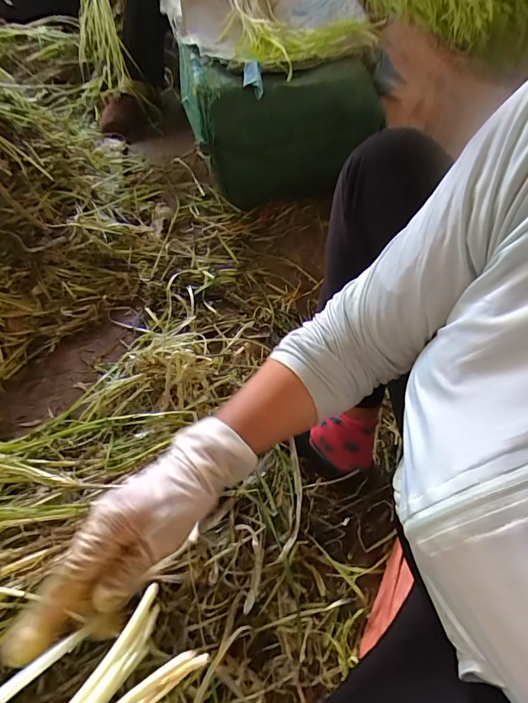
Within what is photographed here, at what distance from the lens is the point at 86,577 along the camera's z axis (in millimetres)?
269

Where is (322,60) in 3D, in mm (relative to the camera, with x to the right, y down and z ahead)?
(114, -568, 810)

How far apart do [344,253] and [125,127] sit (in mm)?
901

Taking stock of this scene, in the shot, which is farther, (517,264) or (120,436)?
(120,436)

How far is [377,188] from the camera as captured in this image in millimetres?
450

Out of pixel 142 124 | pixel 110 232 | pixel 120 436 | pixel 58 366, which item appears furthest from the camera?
pixel 142 124

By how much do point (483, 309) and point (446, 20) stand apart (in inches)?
46.98

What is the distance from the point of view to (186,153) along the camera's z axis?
112.2 cm

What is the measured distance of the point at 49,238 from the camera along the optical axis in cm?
80.5

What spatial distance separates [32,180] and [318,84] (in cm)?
57.9

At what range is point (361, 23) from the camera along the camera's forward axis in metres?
0.840

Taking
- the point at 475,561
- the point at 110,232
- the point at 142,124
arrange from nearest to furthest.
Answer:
1. the point at 475,561
2. the point at 110,232
3. the point at 142,124

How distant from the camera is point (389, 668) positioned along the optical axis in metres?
0.335

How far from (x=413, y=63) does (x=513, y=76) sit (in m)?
0.436

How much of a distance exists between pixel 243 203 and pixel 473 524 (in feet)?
2.880

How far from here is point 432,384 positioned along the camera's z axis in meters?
0.268

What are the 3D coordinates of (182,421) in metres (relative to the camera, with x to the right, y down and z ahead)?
(-0.123, 0.105, 0.623)

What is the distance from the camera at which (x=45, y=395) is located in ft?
2.320

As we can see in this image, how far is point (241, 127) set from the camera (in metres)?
0.810

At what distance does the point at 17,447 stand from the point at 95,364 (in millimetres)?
190

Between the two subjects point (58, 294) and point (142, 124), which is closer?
point (58, 294)

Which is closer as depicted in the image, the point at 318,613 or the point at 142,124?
the point at 318,613

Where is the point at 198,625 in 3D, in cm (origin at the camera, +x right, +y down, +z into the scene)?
(-8.1, 33.6, 50.9)
